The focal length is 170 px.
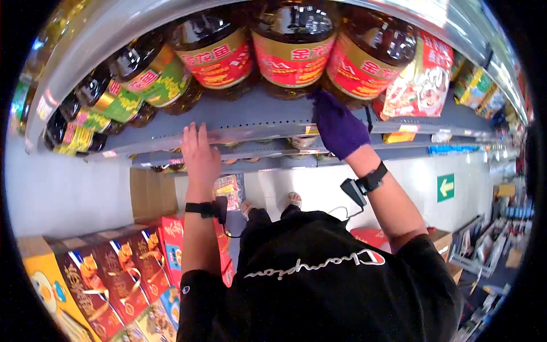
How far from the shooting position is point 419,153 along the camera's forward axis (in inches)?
45.11

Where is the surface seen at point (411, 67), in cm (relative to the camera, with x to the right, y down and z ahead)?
(35.7, -24.7, 28.9)

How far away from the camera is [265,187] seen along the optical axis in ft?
4.470

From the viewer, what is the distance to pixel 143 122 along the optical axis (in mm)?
453

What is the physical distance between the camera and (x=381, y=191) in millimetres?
303

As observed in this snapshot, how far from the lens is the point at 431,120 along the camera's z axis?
0.407 meters

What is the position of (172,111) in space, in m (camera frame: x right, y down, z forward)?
(-0.299, -0.155, 0.445)

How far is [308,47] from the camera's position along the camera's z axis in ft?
0.704

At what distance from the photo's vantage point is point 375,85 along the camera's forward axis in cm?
26.9

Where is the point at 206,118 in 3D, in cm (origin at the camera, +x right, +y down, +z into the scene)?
(-19.0, -13.1, 46.7)

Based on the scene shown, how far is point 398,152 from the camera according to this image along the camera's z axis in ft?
3.753

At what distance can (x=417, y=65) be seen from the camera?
0.926 feet
